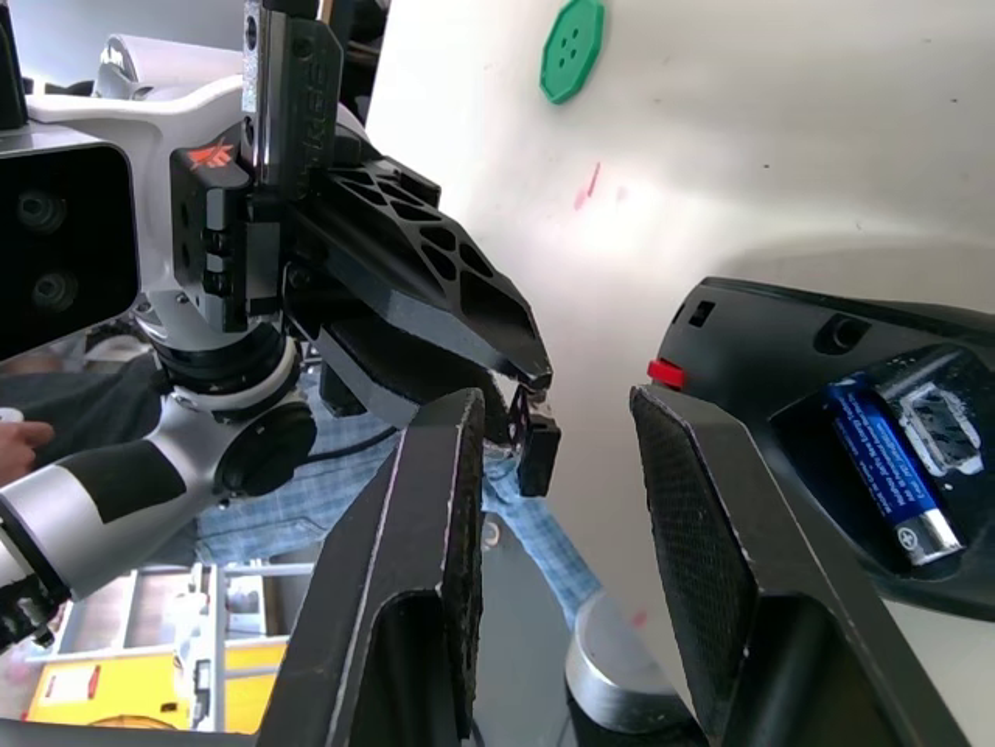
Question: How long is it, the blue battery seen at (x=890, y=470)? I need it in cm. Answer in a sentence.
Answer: At its longest, the blue battery seen at (x=890, y=470) measures roughly 3.6 cm.

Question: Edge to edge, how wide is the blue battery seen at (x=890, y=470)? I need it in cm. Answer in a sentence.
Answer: The blue battery seen at (x=890, y=470) has a width of 1.1 cm.

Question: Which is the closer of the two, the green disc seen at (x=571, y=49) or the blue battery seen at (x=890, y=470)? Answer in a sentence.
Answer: The green disc seen at (x=571, y=49) and the blue battery seen at (x=890, y=470) differ in depth, and the closer of them is the blue battery.

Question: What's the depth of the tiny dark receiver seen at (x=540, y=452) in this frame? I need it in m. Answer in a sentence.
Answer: The z-distance from the camera to the tiny dark receiver seen at (x=540, y=452) is 0.098 m.

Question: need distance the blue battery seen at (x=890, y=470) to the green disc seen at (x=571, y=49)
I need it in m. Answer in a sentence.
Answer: The actual distance between the blue battery seen at (x=890, y=470) and the green disc seen at (x=571, y=49) is close to 0.229 m.

